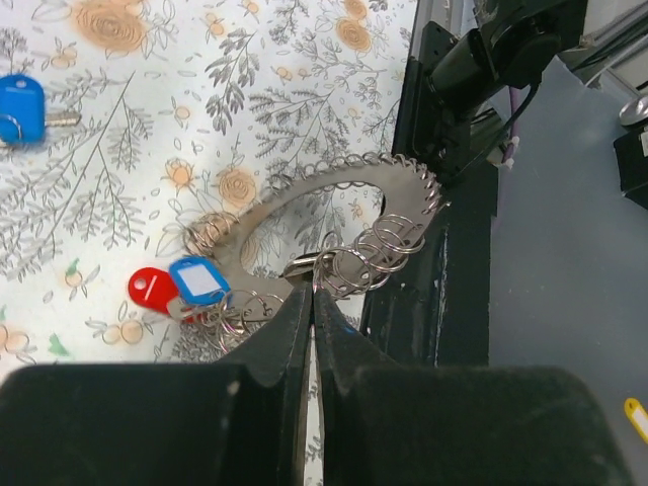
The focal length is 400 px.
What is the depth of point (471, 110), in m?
0.401
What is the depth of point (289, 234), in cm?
28.2
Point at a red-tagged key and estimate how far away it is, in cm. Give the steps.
Position in the image: (152, 288)
Edge pixels: (147, 307), (159, 269)
Size in the image = √((159 - 147)² + (307 - 269)²) = 40 px
Physical size ≈ 2.2 cm
Depth = focal length · physical size / size in the image = 400 · 2.2 / 40 = 22.0 cm
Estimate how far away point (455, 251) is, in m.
0.353
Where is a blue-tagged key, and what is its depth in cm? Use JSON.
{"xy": [23, 118], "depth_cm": 22.0}
